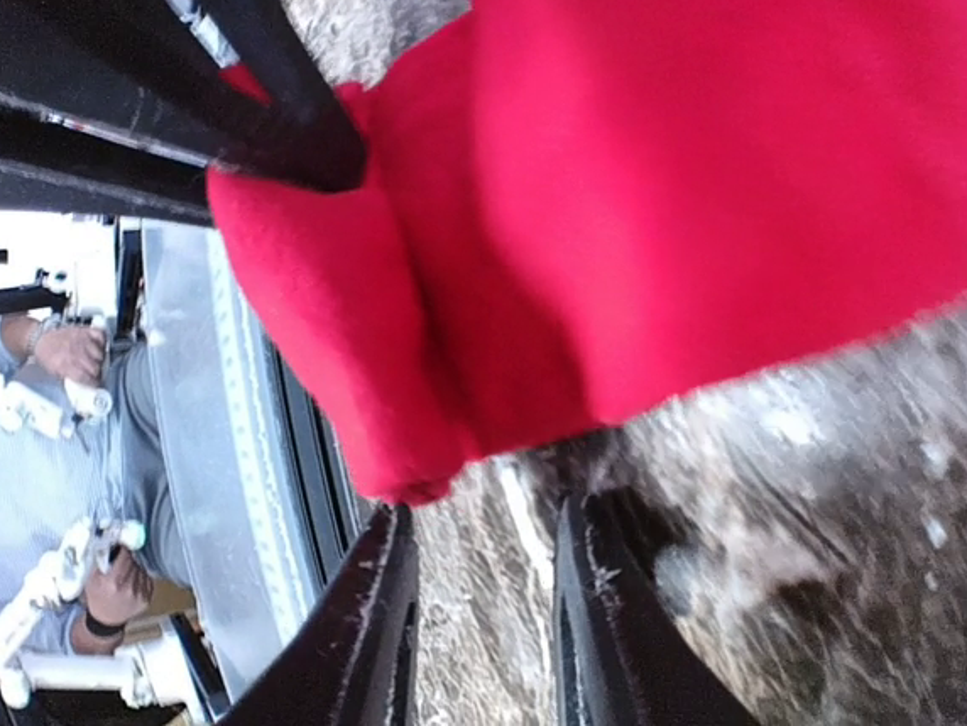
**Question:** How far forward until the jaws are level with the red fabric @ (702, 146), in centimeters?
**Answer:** Roughly 1.6 centimetres

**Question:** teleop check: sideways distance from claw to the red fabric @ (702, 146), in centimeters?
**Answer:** 2.5 centimetres right

